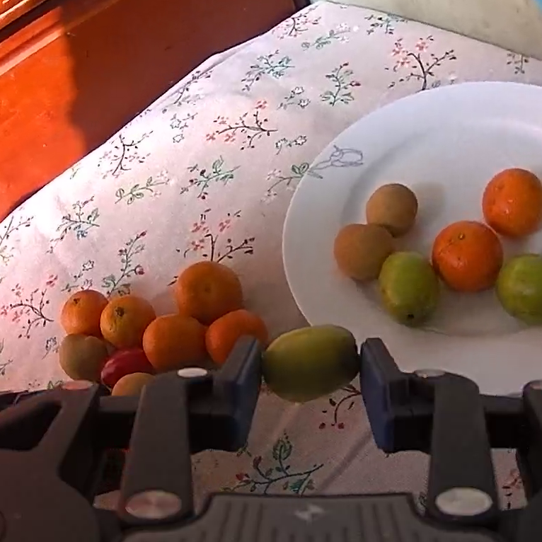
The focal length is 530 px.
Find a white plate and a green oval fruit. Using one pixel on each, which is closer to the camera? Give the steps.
White plate: pixel (439, 141), depth ~ 30.5 cm
Green oval fruit: pixel (305, 364), depth ~ 13.1 cm
Depths: 13.1 < 30.5
Closer to the camera: green oval fruit
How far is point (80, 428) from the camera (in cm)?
7.4
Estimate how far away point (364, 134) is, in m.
0.317
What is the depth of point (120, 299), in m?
0.270
